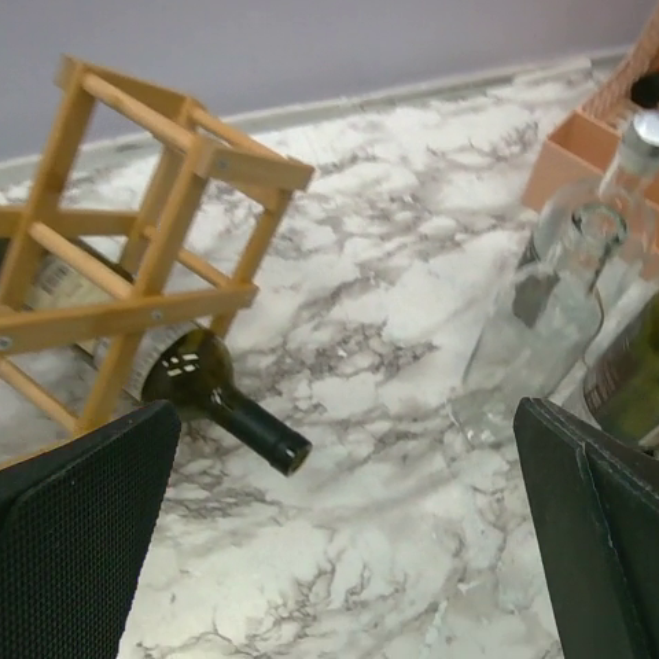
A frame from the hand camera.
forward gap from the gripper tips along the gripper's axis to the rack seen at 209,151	21.6 cm
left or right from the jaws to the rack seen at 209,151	left
